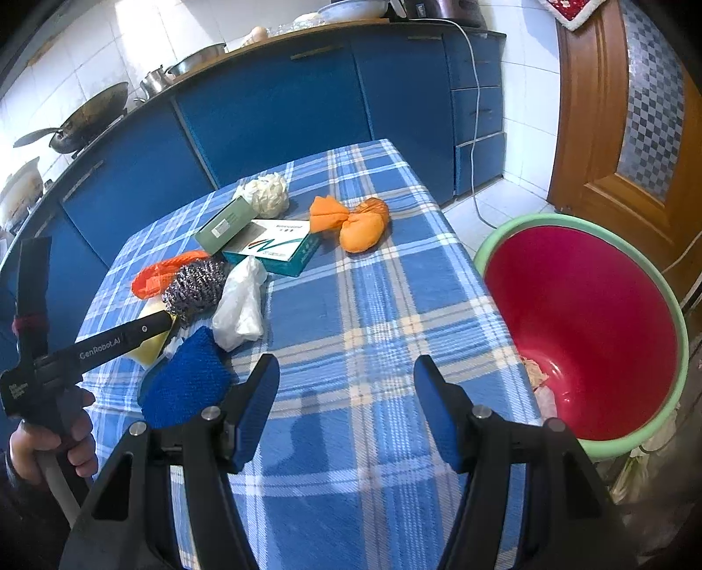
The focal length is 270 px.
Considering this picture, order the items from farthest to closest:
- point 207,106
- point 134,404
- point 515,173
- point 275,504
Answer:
point 515,173 → point 207,106 → point 134,404 → point 275,504

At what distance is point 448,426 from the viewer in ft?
0.240

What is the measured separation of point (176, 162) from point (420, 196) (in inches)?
22.51

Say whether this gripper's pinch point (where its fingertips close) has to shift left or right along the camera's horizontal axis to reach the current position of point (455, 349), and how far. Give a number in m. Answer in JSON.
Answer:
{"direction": "right", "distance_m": 0.061}

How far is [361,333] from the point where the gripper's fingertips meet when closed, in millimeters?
41

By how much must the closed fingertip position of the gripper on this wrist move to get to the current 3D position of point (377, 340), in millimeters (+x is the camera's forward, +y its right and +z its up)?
(33, 17, 5)

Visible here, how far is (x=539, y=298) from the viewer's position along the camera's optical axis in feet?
0.961

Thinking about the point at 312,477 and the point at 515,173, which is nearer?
the point at 312,477

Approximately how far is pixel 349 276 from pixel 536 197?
1319 mm

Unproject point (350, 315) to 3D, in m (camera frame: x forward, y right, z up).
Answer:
(0.180, 0.002, -0.018)

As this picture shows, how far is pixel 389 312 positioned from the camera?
0.173 metres

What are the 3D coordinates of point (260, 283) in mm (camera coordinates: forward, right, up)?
(207, -69, 5)

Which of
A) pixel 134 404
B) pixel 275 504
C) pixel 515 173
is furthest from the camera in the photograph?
pixel 515 173

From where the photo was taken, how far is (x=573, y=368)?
0.980 feet

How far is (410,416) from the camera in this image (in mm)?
128

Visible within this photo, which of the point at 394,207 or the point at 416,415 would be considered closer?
the point at 416,415

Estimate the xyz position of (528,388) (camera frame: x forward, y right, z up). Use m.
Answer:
(0.116, 0.099, -0.054)

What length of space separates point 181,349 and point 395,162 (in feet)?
1.015

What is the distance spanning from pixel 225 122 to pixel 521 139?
1.230m

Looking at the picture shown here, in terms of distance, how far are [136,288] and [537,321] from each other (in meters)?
0.499

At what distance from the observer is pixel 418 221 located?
226mm

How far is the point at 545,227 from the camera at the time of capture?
229 mm

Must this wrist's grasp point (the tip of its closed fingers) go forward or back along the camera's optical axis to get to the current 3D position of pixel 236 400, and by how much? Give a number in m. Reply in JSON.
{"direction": "back", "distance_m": 0.047}

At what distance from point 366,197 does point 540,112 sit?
3.792ft

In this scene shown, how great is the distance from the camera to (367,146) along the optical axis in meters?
0.370

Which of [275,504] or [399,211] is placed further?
[399,211]

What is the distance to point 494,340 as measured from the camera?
141 mm
